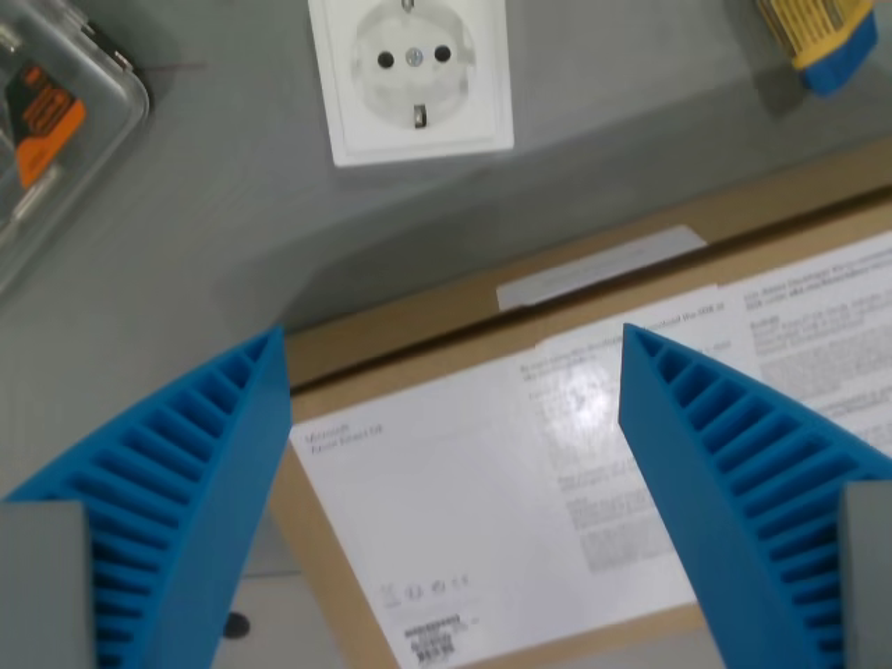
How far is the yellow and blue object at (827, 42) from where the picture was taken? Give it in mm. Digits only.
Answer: 285
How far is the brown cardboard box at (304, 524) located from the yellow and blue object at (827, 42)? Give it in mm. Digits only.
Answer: 253
